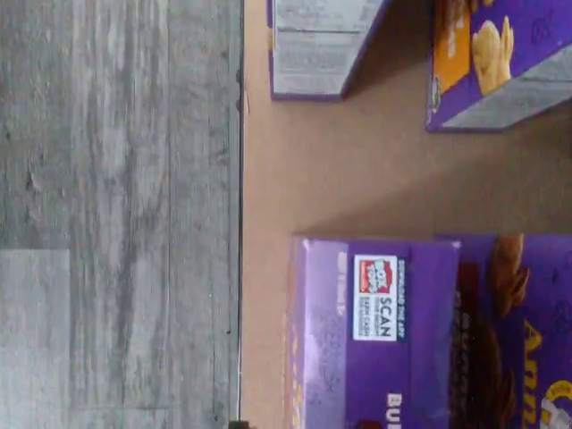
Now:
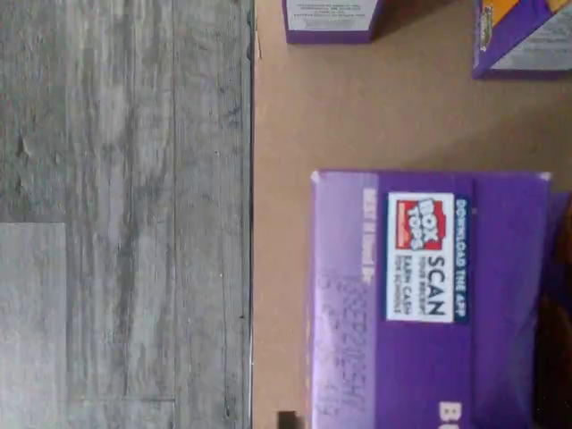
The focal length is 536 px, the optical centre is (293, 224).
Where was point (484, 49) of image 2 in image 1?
[435, 111]
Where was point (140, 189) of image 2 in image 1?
[138, 218]
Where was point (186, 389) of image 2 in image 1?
[178, 397]
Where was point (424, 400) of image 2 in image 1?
[378, 392]
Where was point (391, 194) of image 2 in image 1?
[356, 256]
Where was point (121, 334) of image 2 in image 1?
[119, 348]
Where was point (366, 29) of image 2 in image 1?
[338, 92]
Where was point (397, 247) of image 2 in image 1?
[360, 291]
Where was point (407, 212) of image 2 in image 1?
[367, 268]
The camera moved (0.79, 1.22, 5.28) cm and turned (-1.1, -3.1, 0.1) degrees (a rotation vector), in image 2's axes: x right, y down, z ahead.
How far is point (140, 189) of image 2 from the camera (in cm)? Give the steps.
In image 1: (138, 218)
Lens distortion: small
With the camera's turn undone = (138, 218) rotated by (1.1, 3.1, -0.1) degrees = (169, 208)
Parallax in x = 169 − 140 = 29 px
Pixels from centre = 169 − 293 = -124 px
Depth = (focal length × move right − pixels from centre × move ahead) / parallax = (536 × 0.79 − (-124) × 5.28) / 29 = (423.44 − (-654.72)) / 29 = 1078.16 / 29 = 37.2 cm
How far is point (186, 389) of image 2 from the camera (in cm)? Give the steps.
In image 1: (178, 397)
Lens distortion: small
With the camera's turn undone = (178, 397) rotated by (1.1, 3.1, -0.1) degrees = (209, 384)
Parallax in x = 209 − 186 = 23 px
Pixels from centre = 209 − 293 = -84 px
Depth = (focal length × move right − pixels from centre × move ahead) / parallax = (536 × 0.79 − (-84) × 5.28) / 23 = (423.44 − (-443.52)) / 23 = 866.96 / 23 = 37.7 cm
